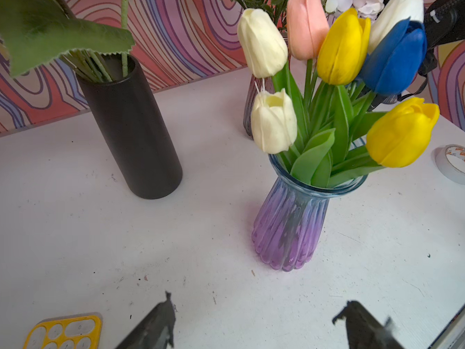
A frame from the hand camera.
relative position of the yellow tulip at [401, 132] wrt fingertips in gripper coords
I need it in cm.
right: 8.7 cm, up: 5.1 cm, forward: 7.6 cm

Figure out the three-component gripper-frame offset to the blue tulip at [394, 59]. I need it in cm.
right: 8.7 cm, up: 8.7 cm, forward: 10.2 cm

How far must the jaws travel forward to reach the level of the purple vase? I need it in cm.
17.1 cm

Can you confirm the jaws are lined up with the purple vase to within 5.1 cm? Reply YES or NO.
NO

